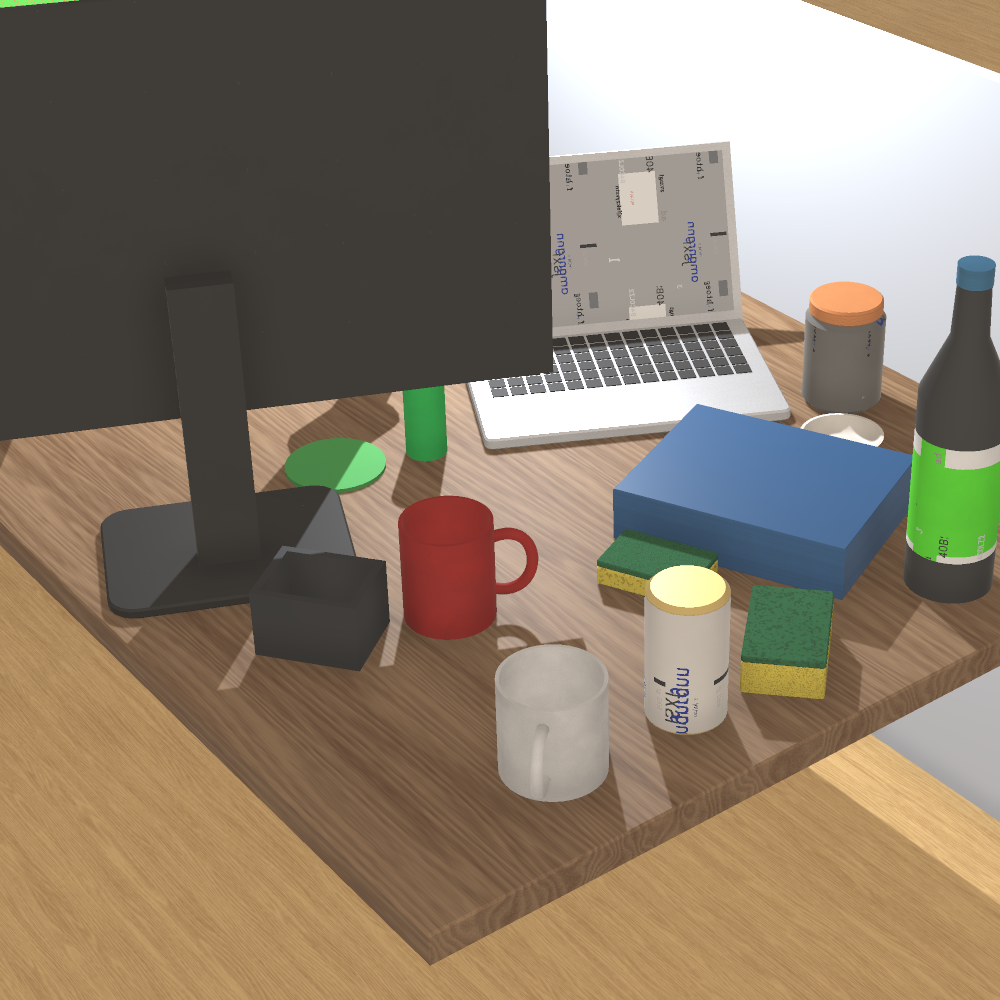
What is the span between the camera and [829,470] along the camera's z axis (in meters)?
1.974

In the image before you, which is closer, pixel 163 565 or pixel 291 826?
pixel 291 826

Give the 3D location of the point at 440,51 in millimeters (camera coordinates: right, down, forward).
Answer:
(-48, -360, 1776)

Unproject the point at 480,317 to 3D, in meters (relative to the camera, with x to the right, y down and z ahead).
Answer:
(-0.017, -0.157, 1.907)

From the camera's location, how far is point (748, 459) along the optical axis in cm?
199.5

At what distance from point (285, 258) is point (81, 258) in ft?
0.548

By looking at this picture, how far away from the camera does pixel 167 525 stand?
2007 mm

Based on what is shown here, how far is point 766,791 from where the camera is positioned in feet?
8.879

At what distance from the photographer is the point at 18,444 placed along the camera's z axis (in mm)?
2161

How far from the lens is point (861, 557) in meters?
1.911

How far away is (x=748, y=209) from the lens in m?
2.647

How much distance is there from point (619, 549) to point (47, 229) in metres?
0.555

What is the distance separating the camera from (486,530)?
6.000 ft

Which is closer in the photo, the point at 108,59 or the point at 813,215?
the point at 108,59

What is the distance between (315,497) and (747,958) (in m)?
0.798

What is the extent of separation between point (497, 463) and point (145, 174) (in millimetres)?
487
